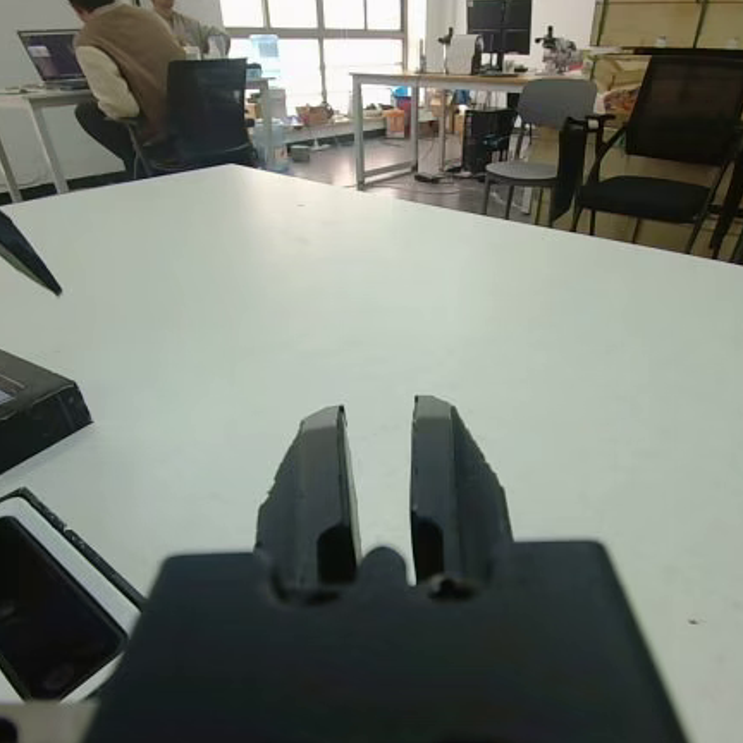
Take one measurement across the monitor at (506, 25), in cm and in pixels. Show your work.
Actual size ≈ 39.5 cm
Opposite edges: (466, 25), (530, 25)
Size in the image = 530 - 466 = 64 px
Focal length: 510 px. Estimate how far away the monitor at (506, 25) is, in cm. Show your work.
Distance from the camera = focal length * actual size / size in the image = 510 * 39.5 / 64 = 314.8 cm
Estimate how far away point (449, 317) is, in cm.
38.6
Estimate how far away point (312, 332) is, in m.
0.367
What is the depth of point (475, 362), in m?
0.333
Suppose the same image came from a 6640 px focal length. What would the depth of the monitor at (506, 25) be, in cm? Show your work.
Distance from the camera = focal length * actual size / size in the image = 6640 * 39.5 / 64 = 4098.1 cm
